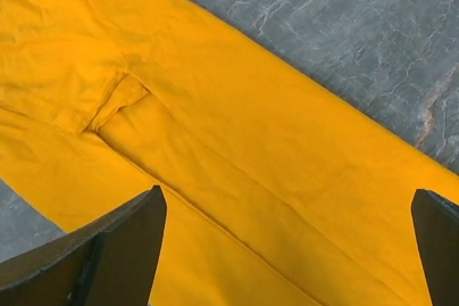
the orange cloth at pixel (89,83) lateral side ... left
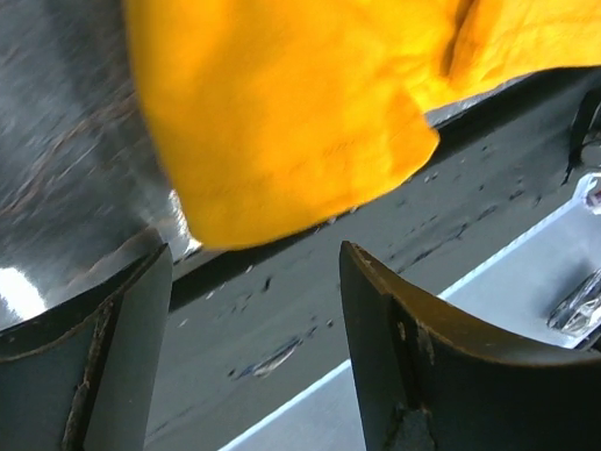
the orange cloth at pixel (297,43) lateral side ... right
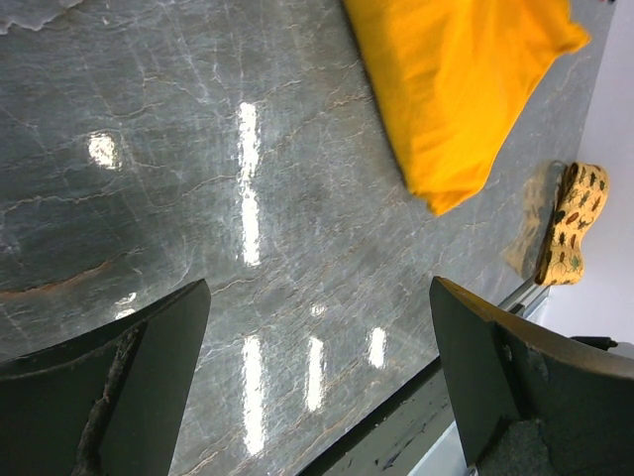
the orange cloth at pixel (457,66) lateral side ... right
